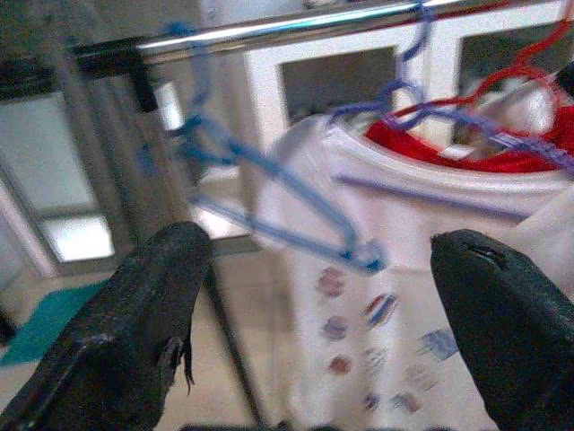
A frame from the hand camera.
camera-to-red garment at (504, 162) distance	349mm
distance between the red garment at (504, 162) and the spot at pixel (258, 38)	257mm
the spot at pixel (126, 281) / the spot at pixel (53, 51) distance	1106mm
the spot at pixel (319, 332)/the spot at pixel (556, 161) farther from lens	The spot at pixel (319, 332)
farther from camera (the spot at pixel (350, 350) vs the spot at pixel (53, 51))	The spot at pixel (53, 51)
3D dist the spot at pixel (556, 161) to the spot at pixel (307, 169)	232mm
